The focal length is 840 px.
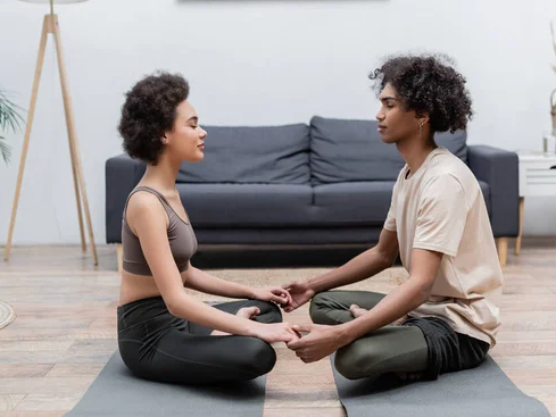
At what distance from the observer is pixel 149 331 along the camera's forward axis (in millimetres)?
2407

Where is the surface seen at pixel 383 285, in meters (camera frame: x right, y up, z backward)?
(0.49, -0.36, -3.89)

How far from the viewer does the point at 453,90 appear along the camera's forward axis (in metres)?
2.42

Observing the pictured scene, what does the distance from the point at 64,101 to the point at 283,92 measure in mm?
1307

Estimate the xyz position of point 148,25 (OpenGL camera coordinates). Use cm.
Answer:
(-78, 110, -506)

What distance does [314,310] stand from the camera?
2.75 meters

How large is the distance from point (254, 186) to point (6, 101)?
1.70 meters

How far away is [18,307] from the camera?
3571 millimetres

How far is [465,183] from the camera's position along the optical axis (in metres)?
2.37

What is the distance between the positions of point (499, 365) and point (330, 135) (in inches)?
92.1

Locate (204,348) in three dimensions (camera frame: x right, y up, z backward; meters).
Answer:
(-0.20, -0.38, -2.30)

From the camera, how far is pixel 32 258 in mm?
4744

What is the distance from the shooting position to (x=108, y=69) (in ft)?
16.7

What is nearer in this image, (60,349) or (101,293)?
(60,349)

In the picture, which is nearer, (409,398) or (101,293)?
(409,398)

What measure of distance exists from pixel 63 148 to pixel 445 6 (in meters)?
2.47

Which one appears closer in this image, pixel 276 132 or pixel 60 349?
pixel 60 349

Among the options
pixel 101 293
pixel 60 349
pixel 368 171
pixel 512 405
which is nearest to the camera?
pixel 512 405

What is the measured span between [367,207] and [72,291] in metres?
1.51

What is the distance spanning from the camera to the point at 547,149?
15.4ft

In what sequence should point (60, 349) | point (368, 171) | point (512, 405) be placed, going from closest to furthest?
point (512, 405)
point (60, 349)
point (368, 171)

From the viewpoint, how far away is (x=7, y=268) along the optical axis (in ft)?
14.6

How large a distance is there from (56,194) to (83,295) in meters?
1.53
